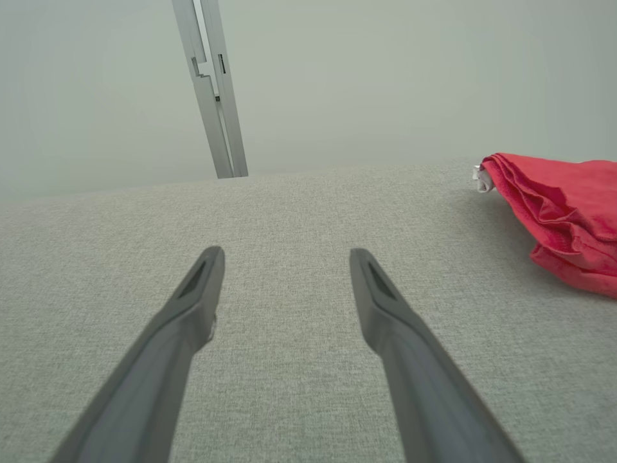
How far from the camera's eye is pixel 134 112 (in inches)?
25.46

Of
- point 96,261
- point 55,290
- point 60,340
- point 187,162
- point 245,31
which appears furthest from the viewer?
point 187,162

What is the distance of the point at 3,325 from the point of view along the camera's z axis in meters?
0.223

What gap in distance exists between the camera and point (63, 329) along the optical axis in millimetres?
217

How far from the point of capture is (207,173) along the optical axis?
0.737 metres

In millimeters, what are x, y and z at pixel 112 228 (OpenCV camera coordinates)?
(-215, -3, 328)

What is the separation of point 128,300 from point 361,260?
213 millimetres

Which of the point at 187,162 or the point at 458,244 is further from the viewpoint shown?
the point at 187,162

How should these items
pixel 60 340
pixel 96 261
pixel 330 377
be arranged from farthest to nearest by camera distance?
pixel 96 261 → pixel 60 340 → pixel 330 377

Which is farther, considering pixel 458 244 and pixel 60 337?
pixel 458 244

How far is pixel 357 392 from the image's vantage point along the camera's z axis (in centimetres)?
17.9

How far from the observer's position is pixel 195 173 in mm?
734

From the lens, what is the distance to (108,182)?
2.395ft

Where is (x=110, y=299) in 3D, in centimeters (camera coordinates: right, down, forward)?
(-15.9, 5.5, 23.9)

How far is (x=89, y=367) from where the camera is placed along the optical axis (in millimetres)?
193

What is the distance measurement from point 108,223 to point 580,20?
869mm

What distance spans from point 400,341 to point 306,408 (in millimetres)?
122

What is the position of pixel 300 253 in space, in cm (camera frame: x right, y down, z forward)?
(-0.7, 1.9, 27.4)

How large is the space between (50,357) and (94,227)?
6.78 inches

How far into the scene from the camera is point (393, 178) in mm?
396

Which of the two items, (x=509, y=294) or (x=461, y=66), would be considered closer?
(x=509, y=294)

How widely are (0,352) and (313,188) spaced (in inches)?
12.75

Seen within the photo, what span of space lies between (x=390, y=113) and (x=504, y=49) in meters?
0.231
